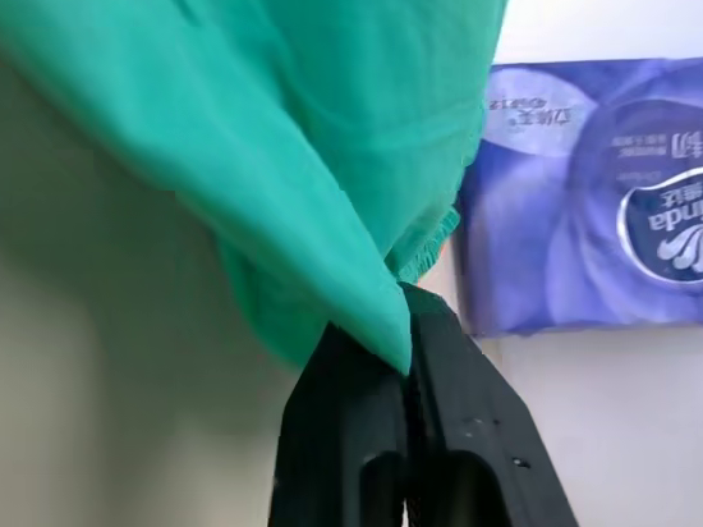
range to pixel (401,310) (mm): 64
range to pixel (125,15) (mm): 59
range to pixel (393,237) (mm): 84
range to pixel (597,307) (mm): 404
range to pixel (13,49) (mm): 53
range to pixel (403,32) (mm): 72
